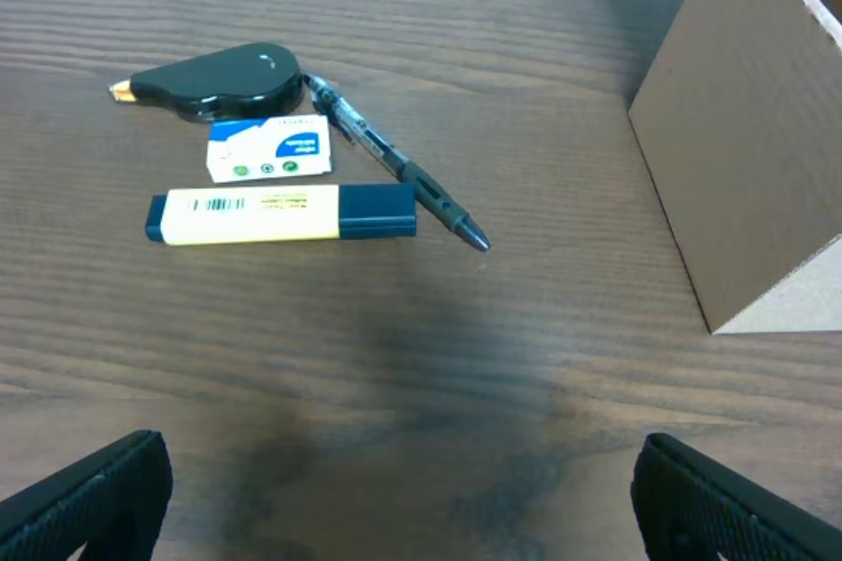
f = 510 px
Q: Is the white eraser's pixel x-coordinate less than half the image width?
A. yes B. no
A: A
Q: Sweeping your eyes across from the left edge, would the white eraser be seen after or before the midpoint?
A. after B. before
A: B
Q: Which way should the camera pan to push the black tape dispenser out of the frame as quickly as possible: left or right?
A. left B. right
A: B
